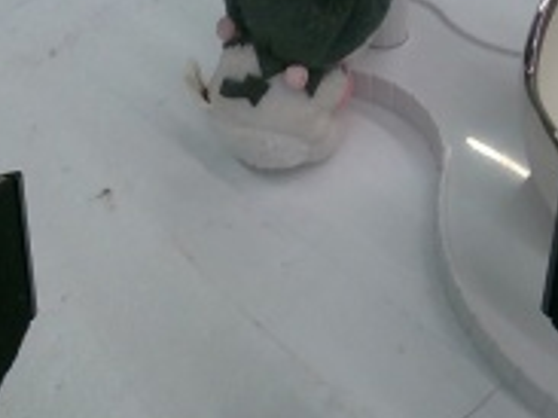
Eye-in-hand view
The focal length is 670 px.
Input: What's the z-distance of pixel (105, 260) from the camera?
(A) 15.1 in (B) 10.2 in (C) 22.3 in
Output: B
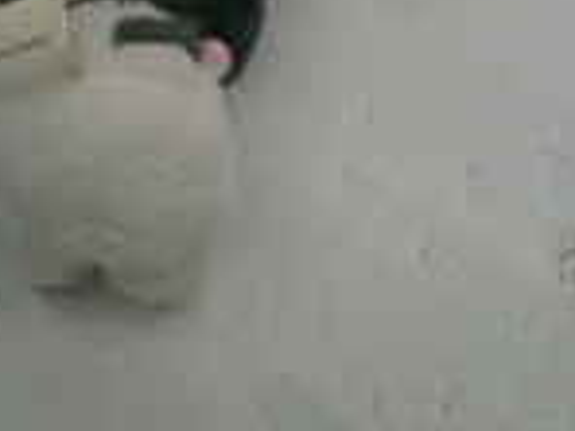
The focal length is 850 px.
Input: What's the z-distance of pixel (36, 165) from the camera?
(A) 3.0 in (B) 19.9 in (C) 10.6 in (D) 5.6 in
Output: D
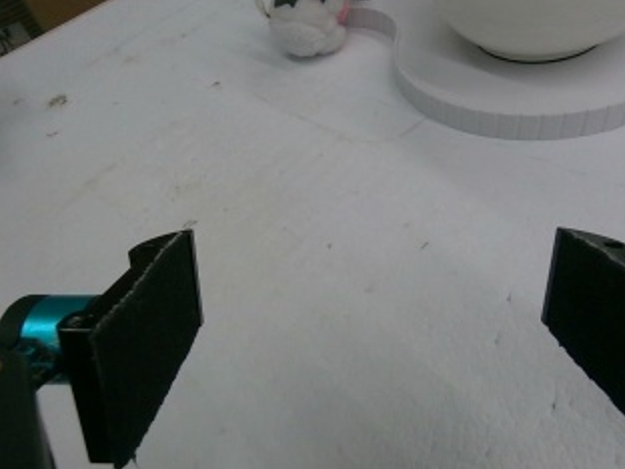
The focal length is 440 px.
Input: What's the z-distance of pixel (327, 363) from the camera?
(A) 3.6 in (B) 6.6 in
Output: B
